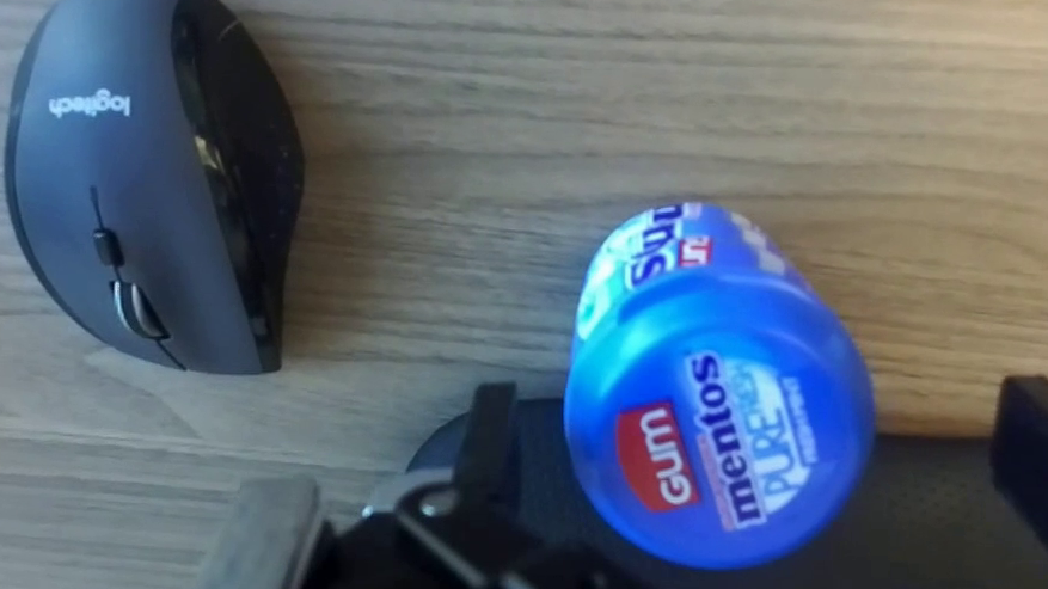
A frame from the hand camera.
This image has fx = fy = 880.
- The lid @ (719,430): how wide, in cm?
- Roughly 5.2 centimetres.
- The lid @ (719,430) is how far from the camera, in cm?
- 14.5 centimetres, roughly.
